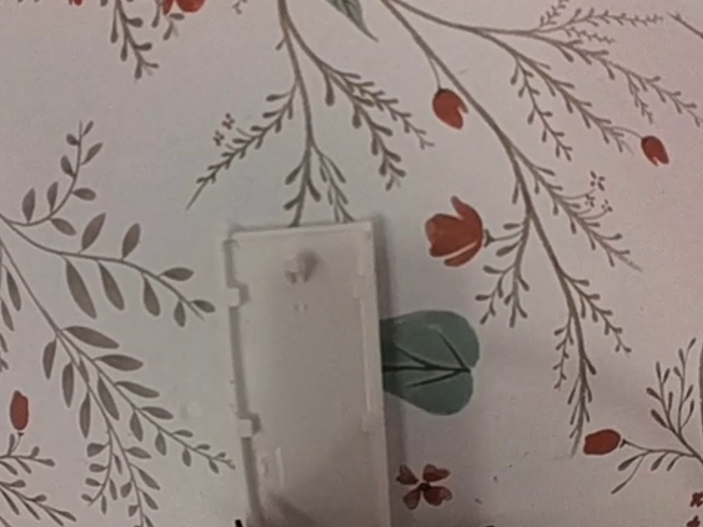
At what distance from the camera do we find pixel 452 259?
9.2 centimetres

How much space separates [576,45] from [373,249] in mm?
61

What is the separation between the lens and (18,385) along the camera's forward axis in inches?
3.82

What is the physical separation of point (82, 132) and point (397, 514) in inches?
4.09

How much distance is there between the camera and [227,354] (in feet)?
0.309

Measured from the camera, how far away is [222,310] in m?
0.094

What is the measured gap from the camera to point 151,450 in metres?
0.095

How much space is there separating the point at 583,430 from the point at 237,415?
69 millimetres

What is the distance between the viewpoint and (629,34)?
0.299 ft

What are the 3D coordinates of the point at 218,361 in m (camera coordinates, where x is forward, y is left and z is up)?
(0.094, 0.026, -0.019)

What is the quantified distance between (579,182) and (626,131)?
0.017 meters

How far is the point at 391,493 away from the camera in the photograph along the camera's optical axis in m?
0.092

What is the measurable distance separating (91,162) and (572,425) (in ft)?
0.371

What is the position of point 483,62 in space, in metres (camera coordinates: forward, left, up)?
(0.093, -0.026, 0.040)

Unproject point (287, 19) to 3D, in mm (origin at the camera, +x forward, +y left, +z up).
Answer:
(95, 13, 50)

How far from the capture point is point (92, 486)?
9.6cm

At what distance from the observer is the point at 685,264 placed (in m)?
0.090
